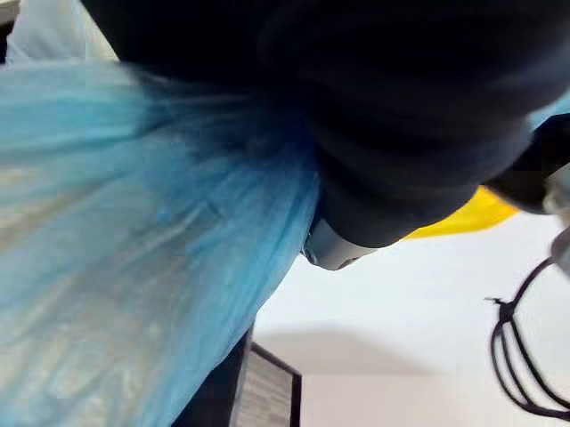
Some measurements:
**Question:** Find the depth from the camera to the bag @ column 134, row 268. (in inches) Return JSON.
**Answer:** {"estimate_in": 2.6}

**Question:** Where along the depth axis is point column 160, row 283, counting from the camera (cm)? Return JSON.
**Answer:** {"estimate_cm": 6.5}

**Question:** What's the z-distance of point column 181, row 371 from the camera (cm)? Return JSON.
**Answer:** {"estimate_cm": 6.9}

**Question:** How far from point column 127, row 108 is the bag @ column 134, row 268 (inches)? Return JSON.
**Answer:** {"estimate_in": 1.6}

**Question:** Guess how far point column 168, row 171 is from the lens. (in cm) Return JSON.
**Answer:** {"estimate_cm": 6.8}

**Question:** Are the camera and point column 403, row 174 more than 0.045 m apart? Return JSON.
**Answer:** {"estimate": true}

